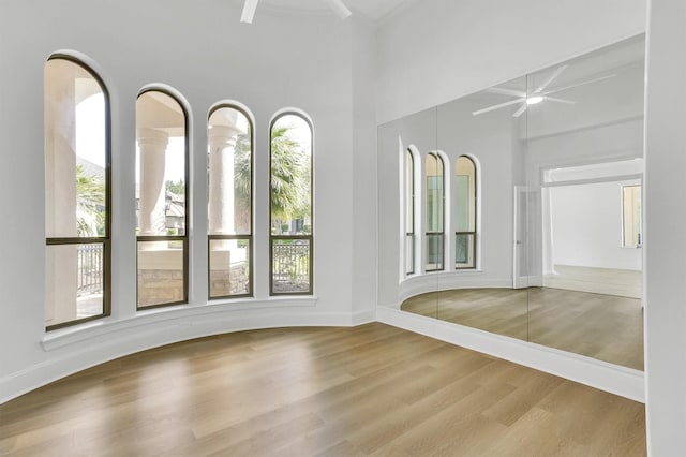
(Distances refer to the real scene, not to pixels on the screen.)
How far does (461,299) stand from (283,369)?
2.05m

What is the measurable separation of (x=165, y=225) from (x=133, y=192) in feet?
1.69

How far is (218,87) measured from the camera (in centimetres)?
406

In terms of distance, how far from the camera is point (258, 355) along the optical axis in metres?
3.42

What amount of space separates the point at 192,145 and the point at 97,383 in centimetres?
250

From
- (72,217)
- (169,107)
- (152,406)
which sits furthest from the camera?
(169,107)

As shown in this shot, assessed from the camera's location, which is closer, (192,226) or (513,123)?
(513,123)

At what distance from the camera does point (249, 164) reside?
4375 mm

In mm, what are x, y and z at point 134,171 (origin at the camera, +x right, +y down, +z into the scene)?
(-2121, -584, 3531)

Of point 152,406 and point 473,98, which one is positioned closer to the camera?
point 152,406

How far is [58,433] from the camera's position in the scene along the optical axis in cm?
214

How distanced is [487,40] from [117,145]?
383 centimetres

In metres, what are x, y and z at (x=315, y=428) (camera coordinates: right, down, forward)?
(-0.17, 1.26, 2.18)

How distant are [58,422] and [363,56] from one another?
4.75m

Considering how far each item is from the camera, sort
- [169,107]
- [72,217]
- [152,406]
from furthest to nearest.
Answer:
[169,107]
[72,217]
[152,406]

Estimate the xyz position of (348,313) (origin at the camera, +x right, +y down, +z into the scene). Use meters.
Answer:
(0.08, 1.10, 4.50)

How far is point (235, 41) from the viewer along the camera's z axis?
4125mm

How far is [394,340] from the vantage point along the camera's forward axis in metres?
3.90

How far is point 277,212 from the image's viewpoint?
4.51 metres

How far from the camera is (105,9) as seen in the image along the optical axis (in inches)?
129

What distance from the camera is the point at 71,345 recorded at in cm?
304

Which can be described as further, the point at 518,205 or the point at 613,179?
the point at 518,205

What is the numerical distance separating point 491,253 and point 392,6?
3271 mm
